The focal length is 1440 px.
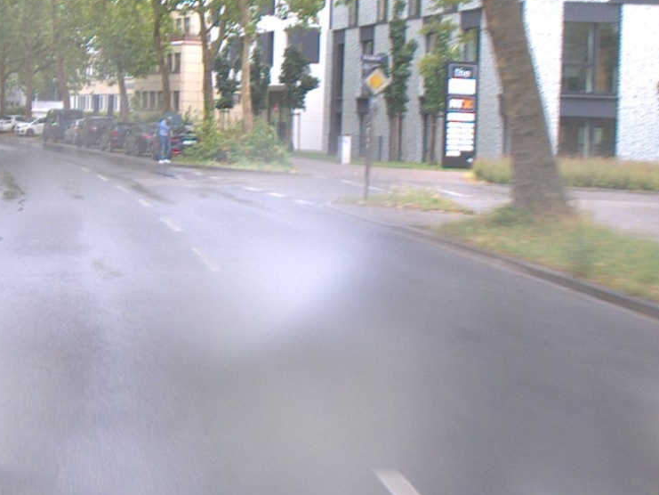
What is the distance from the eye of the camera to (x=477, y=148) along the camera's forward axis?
49.0m

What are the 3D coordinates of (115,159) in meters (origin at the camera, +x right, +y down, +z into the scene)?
(-10.15, -3.96, 67.78)

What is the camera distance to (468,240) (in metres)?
19.6

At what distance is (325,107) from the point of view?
79451 mm

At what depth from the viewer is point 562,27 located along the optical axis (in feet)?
189

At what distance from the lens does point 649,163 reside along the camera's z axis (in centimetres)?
4657

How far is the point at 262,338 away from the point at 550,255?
7278 mm

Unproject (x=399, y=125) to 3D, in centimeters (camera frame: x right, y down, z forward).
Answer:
(291, -486, 6044)

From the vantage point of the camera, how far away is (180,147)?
55.3 m

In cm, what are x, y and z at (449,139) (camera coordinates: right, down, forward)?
(439, -382, 5374)

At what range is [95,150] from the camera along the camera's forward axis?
74.6 m

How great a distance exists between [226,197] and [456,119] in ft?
85.4

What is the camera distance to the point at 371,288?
1392cm

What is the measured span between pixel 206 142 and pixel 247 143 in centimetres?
143

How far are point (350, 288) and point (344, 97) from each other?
63104mm

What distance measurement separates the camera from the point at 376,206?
88.7ft
